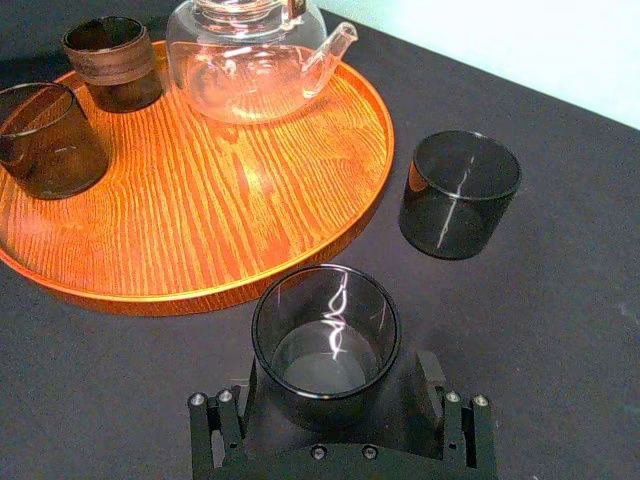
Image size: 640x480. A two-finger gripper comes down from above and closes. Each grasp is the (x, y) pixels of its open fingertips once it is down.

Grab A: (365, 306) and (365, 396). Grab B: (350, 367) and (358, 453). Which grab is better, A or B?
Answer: B

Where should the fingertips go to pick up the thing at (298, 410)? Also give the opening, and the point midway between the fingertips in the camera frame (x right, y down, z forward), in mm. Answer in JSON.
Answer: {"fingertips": [[311, 447], [319, 387]], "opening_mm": 27, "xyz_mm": [-3, 80, 185]}

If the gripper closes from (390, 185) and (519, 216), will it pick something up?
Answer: Yes

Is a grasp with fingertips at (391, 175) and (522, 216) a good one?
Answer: Yes

